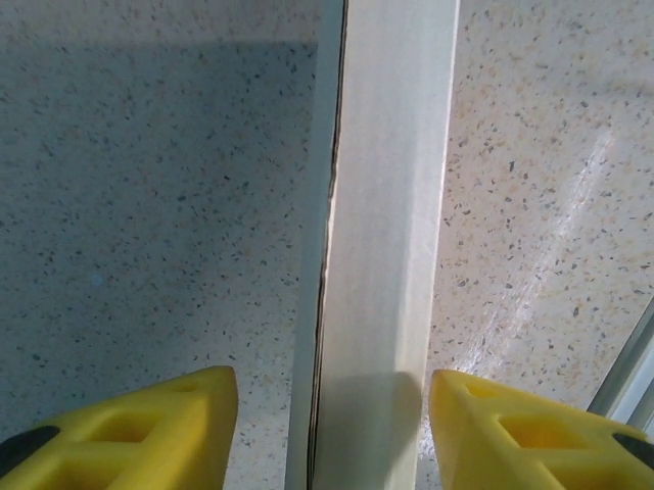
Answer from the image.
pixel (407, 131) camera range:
8.9 centimeters
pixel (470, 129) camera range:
21.4 centimeters
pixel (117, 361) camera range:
23.9 centimeters
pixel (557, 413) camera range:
6.8 centimeters
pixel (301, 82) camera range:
22.2 centimeters
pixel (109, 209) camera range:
23.5 centimeters
